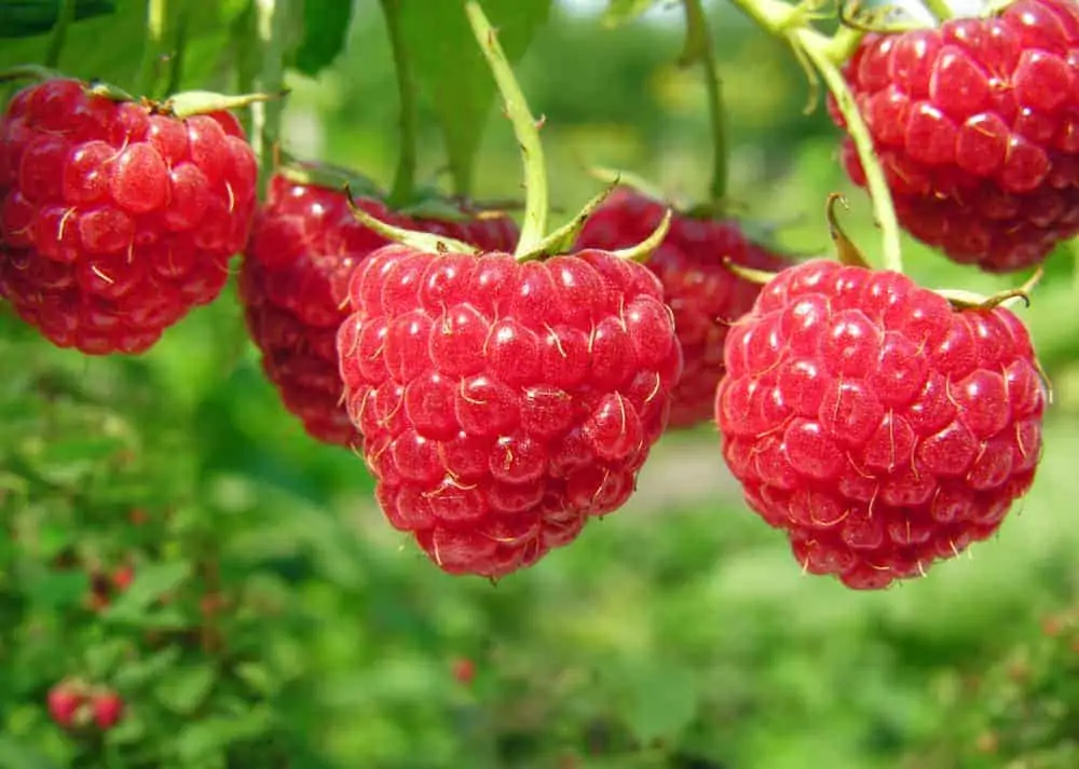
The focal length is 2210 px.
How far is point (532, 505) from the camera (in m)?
0.140
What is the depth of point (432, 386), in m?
0.139
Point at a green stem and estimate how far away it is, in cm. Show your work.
Location: (860, 146)
Edges: (810, 29), (901, 271)
Apparent span = √((901 − 810)² + (271 − 29)²) = 259 px
True span ≈ 1.7 cm
Distance from the camera = focal length × true span ÷ apparent span = 2210 × 1.7 ÷ 259 = 14.5 cm
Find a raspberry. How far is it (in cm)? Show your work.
Location: (506, 394)
Edges: (367, 452), (671, 326)
Apparent span = √((671 − 367)² + (452 − 326)²) = 329 px
True span ≈ 2.1 cm
Distance from the camera = focal length × true span ÷ apparent span = 2210 × 2.1 ÷ 329 = 14.1 cm
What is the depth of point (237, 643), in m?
0.198
